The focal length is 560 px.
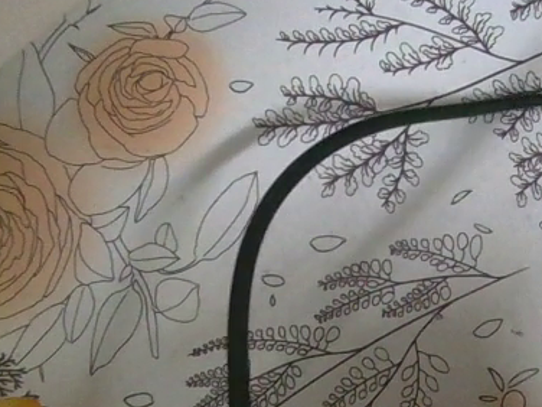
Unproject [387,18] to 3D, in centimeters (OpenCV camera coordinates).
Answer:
(2.5, -3.9, 11.9)

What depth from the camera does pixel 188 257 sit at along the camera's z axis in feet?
0.371

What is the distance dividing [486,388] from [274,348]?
4.3 cm

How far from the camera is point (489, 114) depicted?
0.379ft

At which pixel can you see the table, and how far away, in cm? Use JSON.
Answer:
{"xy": [453, 228], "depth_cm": 11.3}

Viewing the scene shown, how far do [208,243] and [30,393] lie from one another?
4.4 cm

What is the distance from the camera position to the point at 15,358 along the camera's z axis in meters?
0.111

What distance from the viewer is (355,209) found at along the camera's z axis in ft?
0.373

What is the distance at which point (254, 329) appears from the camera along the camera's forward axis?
4.37 inches

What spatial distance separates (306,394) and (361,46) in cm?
7.2

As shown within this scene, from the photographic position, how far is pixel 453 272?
0.111m

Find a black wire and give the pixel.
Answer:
(238, 344)

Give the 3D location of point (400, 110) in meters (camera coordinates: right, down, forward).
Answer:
(0.027, -0.019, 0.116)

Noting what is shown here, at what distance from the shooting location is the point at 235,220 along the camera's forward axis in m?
0.114

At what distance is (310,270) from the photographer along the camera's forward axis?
0.368ft

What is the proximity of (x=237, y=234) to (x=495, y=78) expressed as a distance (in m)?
0.064
